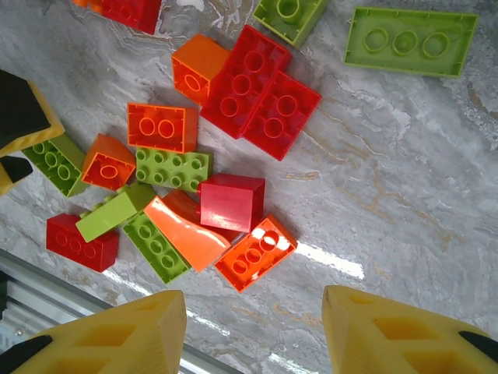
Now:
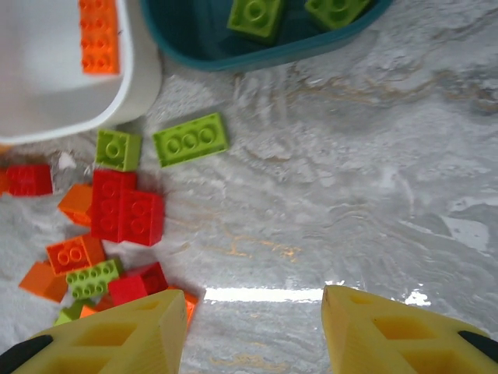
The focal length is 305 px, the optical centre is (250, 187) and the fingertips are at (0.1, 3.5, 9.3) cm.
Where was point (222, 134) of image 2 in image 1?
[455, 52]
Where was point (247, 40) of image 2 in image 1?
out of view
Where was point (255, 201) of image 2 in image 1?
[440, 160]
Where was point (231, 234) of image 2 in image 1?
[382, 186]
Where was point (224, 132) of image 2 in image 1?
[459, 51]
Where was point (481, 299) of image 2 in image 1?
out of view
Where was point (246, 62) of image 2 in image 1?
out of view
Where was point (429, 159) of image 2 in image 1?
out of view
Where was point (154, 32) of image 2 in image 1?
out of view
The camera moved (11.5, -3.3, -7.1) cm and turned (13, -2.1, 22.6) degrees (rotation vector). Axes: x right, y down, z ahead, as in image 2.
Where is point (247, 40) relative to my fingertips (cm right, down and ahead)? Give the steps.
In image 1: out of view, so can't triangulate
Estimated depth ≈ 23.7 cm
Right of the camera = (x − centre x) × depth / focal length = (247 − 250) × 23.7 / 305 = -0.2 cm
Down from the camera = (y − centre y) × depth / focal length = (40 − 187) × 23.7 / 305 = -11.4 cm
From the fingertips = (right, down, depth) − fingertips = (-0.2, -11.4, 23.7) − (0.1, 3.5, 9.3) = (-0.3, -14.9, 14.4) cm
Between the fingers? no
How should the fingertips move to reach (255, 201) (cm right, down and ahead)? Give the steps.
In image 1: (440, 160)
Lens distortion: small
Without the rotation = (440, 160) rotated by (-13, 2.1, -22.6) degrees = (439, 154)
Shift in x = 439 − 255 = 184 px
Pixels from centre = 439 − 250 = 189 px
Depth = (focal length × move right − pixels from centre × move ahead) / shift = (305 × 11.5 − 189 × (-7.1)) / 184 = (3507.5 − (-1341.9)) / 184 = 4849.4 / 184 = 26.4 cm
Right of the camera = (x − centre x) × depth / focal length = (255 − 250) × 26.4 / 305 = 0.4 cm
Down from the camera = (y − centre y) × depth / focal length = (201 − 187) × 26.4 / 305 = 1.2 cm
From the fingertips = (right, down, depth) − fingertips = (0.4, 1.2, 26.4) − (0.1, 3.5, 9.3) = (0.3, -2.3, 17.1) cm
Between the fingers? no
